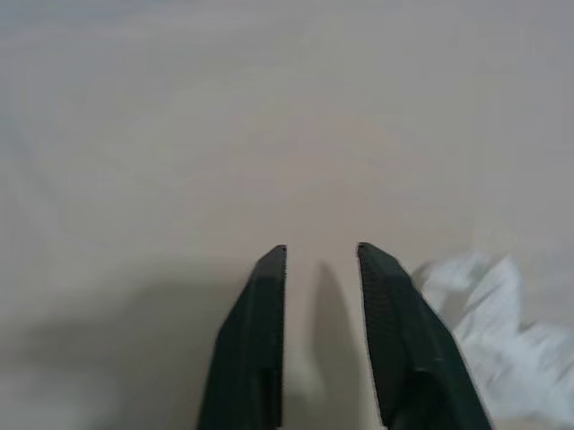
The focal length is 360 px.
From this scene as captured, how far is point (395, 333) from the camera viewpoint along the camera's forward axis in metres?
0.069

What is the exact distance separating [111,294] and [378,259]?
0.268 ft

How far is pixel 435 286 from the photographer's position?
12.2 cm

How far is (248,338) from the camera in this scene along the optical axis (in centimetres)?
6.7

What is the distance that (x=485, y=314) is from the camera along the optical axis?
11.2cm

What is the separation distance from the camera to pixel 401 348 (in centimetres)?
6.6

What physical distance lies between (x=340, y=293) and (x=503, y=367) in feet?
0.167

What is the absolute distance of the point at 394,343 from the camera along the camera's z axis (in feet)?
0.229

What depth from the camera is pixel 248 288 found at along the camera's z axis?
7.9 centimetres

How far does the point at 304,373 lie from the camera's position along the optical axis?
0.104 metres

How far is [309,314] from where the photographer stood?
0.113 meters

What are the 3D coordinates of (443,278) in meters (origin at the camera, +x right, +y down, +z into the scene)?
(0.053, 0.023, 0.123)

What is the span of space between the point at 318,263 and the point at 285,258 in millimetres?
30

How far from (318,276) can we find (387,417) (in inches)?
2.06

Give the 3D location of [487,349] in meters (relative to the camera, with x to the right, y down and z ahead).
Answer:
(0.059, 0.041, 0.106)

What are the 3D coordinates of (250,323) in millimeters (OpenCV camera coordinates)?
(-8, 22, 70)
